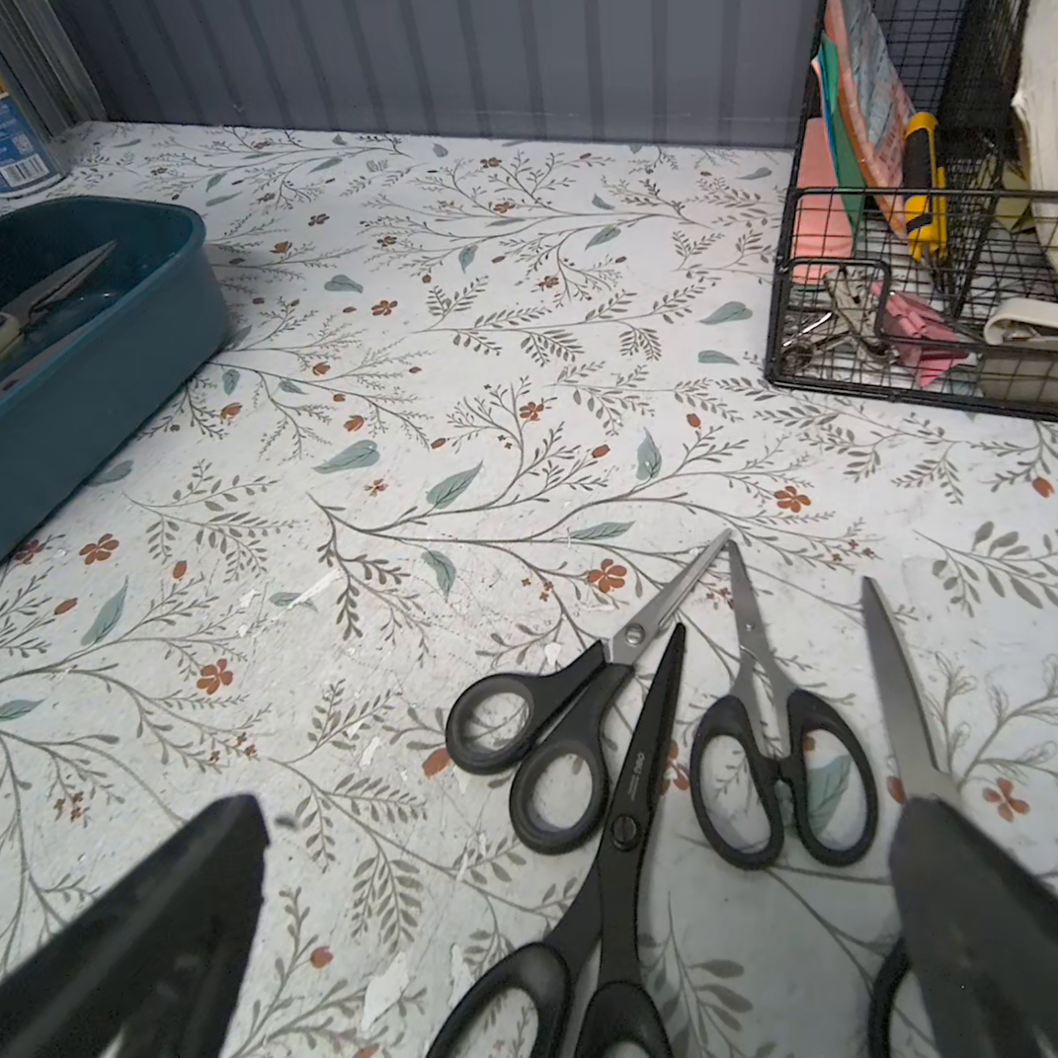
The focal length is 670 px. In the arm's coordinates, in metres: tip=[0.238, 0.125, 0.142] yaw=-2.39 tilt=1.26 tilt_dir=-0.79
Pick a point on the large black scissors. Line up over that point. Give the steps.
Large black scissors: pixel (565, 698)
Spot straight below the gripper: (631, 1002)
Offset right in the picture ≈ -0.021 m
Offset up in the picture ≈ 0.083 m
Picture right, in the arm's axes = (cos(yaw), sin(yaw)) = (cos(-2.39), sin(-2.39)) = (-0.731, -0.683)
Picture up, in the arm's axes = (-sin(yaw), cos(yaw)) = (0.683, -0.731)
Move = offset right × picture right + offset up × picture up = -0.021 × (-0.731, -0.683) + 0.083 × (0.683, -0.731) = (0.072, -0.046) m
Goal = tip + move = (0.238, 0.125) + (0.072, -0.046) = (0.310, 0.079) m
Length of the move = √(0.072² + (-0.046)²) = 0.085 m
Lined up already (within 0.02 m)? 0.085 ≥ 0.02, so no
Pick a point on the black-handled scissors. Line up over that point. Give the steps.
Black-handled scissors: pixel (545, 966)
Spot straight below the gripper: (631, 1002)
Offset right in the picture ≈ -0.024 m
Offset up in the picture ≈ 0.008 m
Picture right, in the arm's axes = (cos(yaw), sin(yaw)) = (cos(-2.39), sin(-2.39)) = (-0.731, -0.683)
Picture up, in the arm's axes = (-sin(yaw), cos(yaw)) = (0.683, -0.731)
Move = offset right × picture right + offset up × picture up = -0.024 × (-0.731, -0.683) + 0.008 × (0.683, -0.731) = (0.023, 0.011) m
Goal = tip + move = (0.238, 0.125) + (0.023, 0.011) = (0.261, 0.136) m
Length of the move = √(0.023² + 0.011²) = 0.025 m
Lined up already (within 0.02 m)? 0.025 ≥ 0.02, so no
